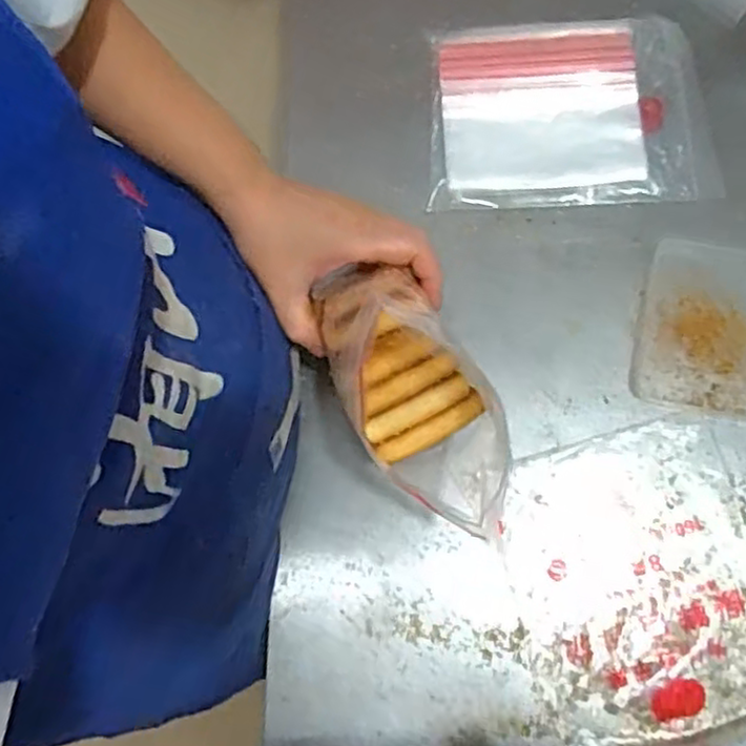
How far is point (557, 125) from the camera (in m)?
0.59
